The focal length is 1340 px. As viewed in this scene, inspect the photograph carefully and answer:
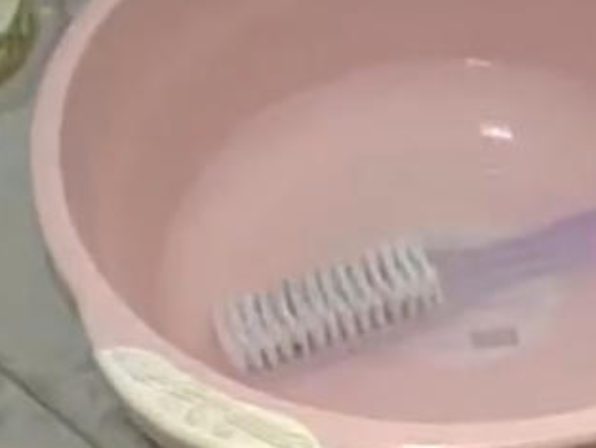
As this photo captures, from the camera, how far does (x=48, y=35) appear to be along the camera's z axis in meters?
0.748

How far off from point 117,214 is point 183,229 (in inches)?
1.46

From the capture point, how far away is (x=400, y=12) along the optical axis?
619 mm

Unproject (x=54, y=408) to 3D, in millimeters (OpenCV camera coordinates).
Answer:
(-100, 76, 568)

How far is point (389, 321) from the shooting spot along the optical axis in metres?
0.558

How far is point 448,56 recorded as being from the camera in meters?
0.647

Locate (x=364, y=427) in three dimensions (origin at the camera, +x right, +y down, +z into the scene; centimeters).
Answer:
(2.0, 6.0, 39.6)

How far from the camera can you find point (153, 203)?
1.984 feet

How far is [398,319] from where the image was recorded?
0.558 m

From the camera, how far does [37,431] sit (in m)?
0.563

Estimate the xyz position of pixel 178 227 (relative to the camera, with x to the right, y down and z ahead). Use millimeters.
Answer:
(-54, 2, 617)

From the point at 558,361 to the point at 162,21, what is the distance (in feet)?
0.722

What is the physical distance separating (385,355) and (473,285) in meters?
0.050

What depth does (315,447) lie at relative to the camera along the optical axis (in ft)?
1.286

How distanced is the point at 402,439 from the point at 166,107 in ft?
0.805

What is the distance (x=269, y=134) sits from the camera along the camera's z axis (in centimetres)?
62.4
